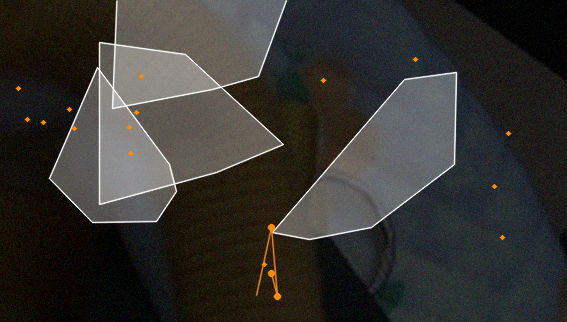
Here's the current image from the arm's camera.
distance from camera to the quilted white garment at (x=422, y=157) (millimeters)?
126 mm.
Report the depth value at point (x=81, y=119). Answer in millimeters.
83 mm.
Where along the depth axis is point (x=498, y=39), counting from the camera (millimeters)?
459 mm.
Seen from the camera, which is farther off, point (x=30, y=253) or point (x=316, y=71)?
Point (x=316, y=71).
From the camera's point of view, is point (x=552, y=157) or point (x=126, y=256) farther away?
Point (x=552, y=157).
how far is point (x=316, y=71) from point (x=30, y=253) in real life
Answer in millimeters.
59 mm.
